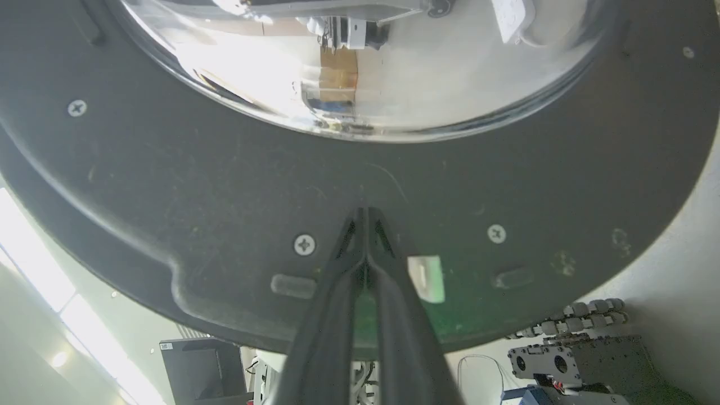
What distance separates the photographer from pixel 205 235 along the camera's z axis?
127 mm

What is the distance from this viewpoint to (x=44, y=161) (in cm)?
12.3
